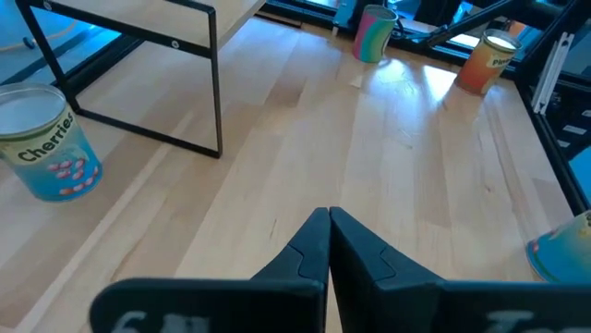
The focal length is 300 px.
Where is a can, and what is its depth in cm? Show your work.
Pixel: (495, 50)
Edge pixels: (471, 52), (501, 71)
Apparent span = sqrt((501 - 471)^2 + (71 - 52)^2) = 36 px
True span: about 6.4 cm
Distance from the camera = focal length * true span / apparent span = 300 * 6.4 / 36 = 53.3 cm
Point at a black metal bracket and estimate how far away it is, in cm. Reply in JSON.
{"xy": [142, 33], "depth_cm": 27.6}
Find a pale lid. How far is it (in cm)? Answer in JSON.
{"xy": [31, 102], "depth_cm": 26.5}
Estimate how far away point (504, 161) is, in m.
0.47
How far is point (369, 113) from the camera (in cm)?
48.7
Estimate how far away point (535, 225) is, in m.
0.39
